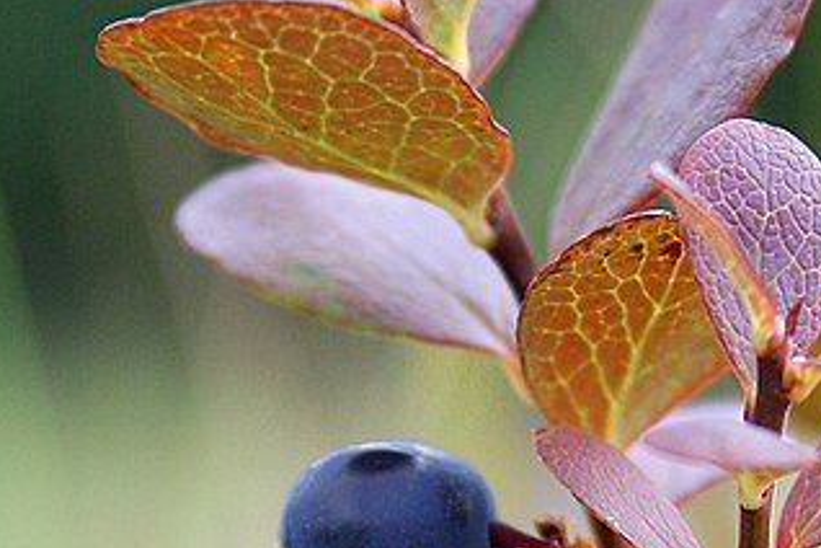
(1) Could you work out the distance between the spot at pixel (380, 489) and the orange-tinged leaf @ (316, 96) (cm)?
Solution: 1.3 cm
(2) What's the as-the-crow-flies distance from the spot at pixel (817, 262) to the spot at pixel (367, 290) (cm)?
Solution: 2.0 cm
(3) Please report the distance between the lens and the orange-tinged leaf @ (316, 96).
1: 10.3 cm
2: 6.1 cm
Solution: 1
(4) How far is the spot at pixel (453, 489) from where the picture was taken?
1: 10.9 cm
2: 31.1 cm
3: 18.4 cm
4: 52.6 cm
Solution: 1
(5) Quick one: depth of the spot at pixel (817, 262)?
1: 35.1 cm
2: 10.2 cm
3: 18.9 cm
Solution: 2
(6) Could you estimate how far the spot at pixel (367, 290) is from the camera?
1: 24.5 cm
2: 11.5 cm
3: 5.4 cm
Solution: 2
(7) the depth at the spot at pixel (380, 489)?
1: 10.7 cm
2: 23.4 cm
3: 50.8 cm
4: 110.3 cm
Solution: 1
